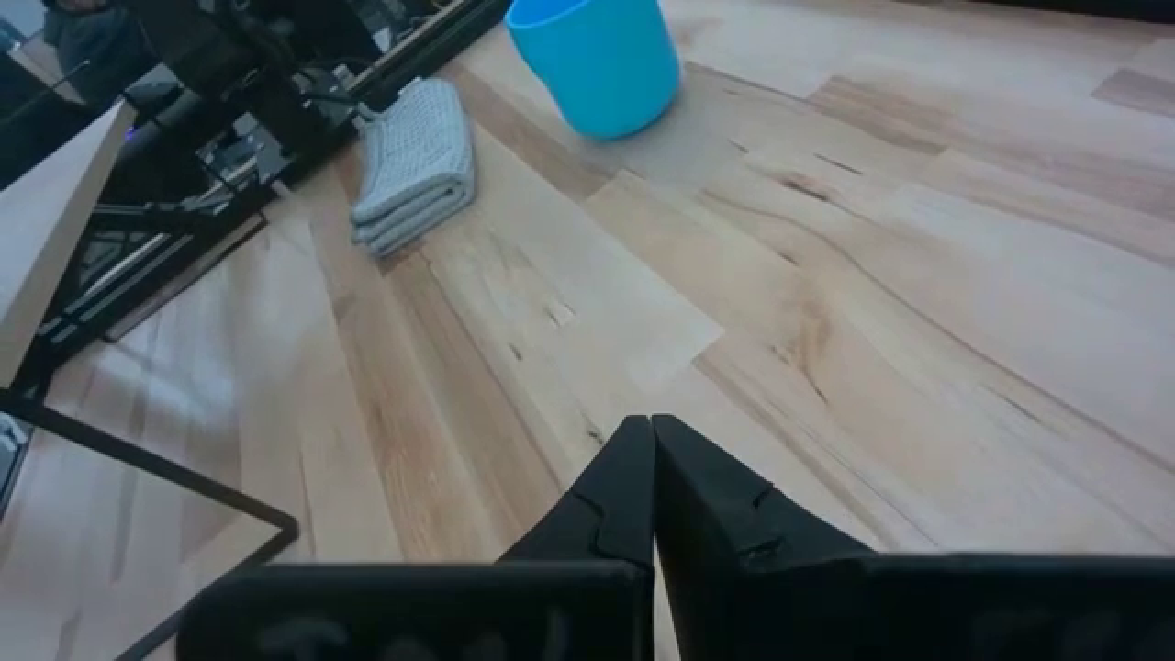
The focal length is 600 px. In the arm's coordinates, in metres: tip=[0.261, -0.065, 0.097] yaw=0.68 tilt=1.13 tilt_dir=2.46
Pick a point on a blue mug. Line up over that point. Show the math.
Blue mug: at (597, 54)
Where the gripper would land: (774, 613)
Offset right in the image ≈ -0.028 m
Offset up in the image ≈ 0.286 m
Image right, in the arm's axes = (cos(yaw), sin(yaw)) = (cos(0.68), sin(0.68)) = (0.778, 0.629)
Image up, in the arm's axes = (-sin(yaw), cos(yaw)) = (-0.629, 0.778)
Move = offset right × image right + offset up × image up = -0.028 × (0.778, 0.629) + 0.286 × (-0.629, 0.778) = (-0.202, 0.205) m
Target = tip + move = (0.261, -0.065) + (-0.202, 0.205) = (0.059, 0.140) m
Distance to move = √((-0.202)² + 0.205²) = 0.288 m
Lined up before moving (within 0.02 m)? 0.288 ≥ 0.02, so no
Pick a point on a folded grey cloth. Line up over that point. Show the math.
Folded grey cloth: at (419, 156)
Where the gripper would land: (774, 613)
Offset right in the image ≈ -0.205 m
Offset up in the image ≈ 0.368 m
Image right, in the arm's axes = (cos(yaw), sin(yaw)) = (cos(0.68), sin(0.68)) = (0.778, 0.629)
Image up, in the arm's axes = (-sin(yaw), cos(yaw)) = (-0.629, 0.778)
Move = offset right × image right + offset up × image up = -0.205 × (0.778, 0.629) + 0.368 × (-0.629, 0.778) = (-0.391, 0.157) m
Target = tip + move = (0.261, -0.065) + (-0.391, 0.157) = (-0.130, 0.092) m
Distance to move = √((-0.391)² + 0.157²) = 0.421 m
Lined up before moving (within 0.02 m)? 0.421 ≥ 0.02, so no
